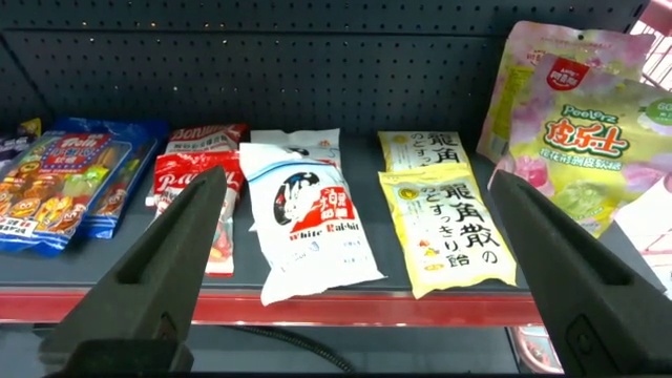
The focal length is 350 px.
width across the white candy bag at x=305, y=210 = 4.2 in
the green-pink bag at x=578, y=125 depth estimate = 12.8 in
